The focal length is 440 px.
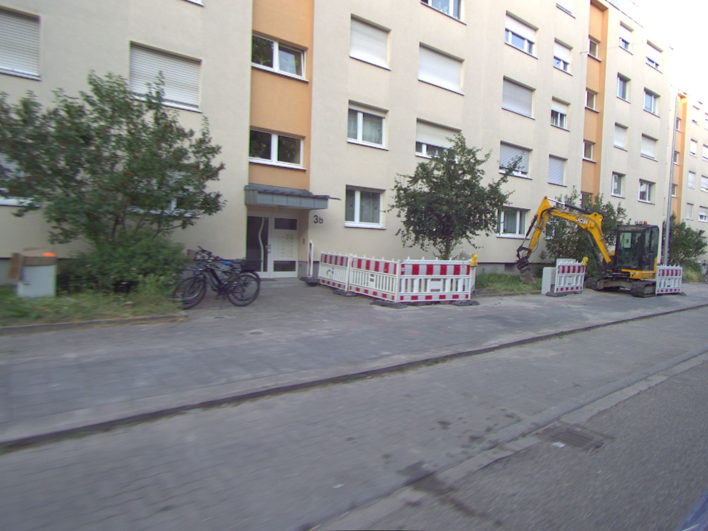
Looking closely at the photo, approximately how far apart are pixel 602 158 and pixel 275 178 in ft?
64.2

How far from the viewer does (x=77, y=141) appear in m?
9.06

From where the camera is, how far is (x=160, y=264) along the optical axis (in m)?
9.01

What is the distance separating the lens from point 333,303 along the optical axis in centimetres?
1014

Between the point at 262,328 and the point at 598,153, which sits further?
the point at 598,153

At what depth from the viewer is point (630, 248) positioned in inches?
618

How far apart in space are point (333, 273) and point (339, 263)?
18.5 inches

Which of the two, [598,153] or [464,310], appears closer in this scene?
[464,310]

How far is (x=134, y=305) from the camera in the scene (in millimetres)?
8168

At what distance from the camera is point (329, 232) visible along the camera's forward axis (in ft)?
47.9

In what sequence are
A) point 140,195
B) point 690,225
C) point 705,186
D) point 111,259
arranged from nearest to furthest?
point 111,259, point 140,195, point 690,225, point 705,186

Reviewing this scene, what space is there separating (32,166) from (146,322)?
3.96m

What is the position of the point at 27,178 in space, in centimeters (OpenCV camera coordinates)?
(-544, -140, 760)

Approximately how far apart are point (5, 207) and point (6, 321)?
4976mm

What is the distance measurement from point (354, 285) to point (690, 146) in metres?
39.7

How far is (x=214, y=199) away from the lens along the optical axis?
10.6 m

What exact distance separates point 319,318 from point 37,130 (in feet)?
18.5

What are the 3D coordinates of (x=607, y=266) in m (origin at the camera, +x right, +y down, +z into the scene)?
(9.50, 0.04, 16.01)

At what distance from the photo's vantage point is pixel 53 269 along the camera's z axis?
341 inches

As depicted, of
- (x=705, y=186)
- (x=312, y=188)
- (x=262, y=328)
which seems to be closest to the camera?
(x=262, y=328)

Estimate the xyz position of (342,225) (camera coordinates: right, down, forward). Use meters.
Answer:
(-0.36, -1.29, 14.80)

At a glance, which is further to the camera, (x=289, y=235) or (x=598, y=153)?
(x=598, y=153)

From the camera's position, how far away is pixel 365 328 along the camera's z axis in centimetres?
754
